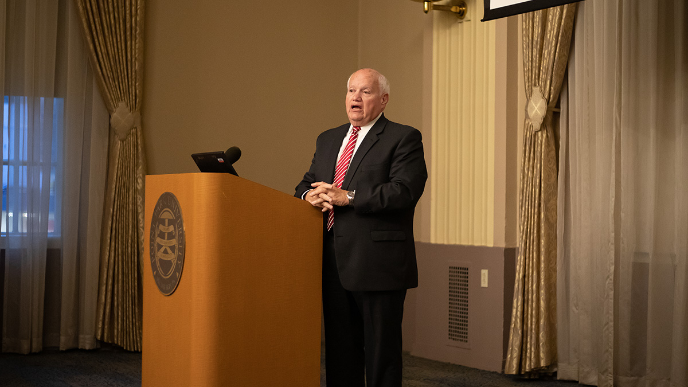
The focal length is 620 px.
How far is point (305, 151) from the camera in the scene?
194 inches

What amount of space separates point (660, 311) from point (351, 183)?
1943 mm

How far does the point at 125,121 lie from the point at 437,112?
2153 millimetres

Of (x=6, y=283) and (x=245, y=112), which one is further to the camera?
(x=245, y=112)

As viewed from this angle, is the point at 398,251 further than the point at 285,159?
No

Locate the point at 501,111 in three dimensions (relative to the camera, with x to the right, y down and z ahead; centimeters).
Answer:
(99, -52, 389)

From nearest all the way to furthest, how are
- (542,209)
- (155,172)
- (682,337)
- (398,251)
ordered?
1. (398,251)
2. (682,337)
3. (542,209)
4. (155,172)

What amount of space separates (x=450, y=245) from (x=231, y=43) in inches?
87.0

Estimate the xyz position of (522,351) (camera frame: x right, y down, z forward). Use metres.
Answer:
(1.05, 0.93, 3.63)

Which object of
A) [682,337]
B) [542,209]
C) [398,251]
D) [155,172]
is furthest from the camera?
[155,172]

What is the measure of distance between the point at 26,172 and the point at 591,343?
363cm

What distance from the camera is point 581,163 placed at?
139 inches

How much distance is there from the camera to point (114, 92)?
4230mm

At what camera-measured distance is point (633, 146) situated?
3295 mm

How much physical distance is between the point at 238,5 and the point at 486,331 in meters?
2.97

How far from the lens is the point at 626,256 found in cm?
329

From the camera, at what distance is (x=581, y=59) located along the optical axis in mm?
3600

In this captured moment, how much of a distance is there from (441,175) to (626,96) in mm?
1357

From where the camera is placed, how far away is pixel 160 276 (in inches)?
81.7

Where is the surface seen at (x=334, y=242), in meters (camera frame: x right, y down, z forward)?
(-0.03, 0.18, 2.27)

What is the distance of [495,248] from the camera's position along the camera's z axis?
3887 mm

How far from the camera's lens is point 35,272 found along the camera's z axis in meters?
3.99

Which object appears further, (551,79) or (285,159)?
(285,159)
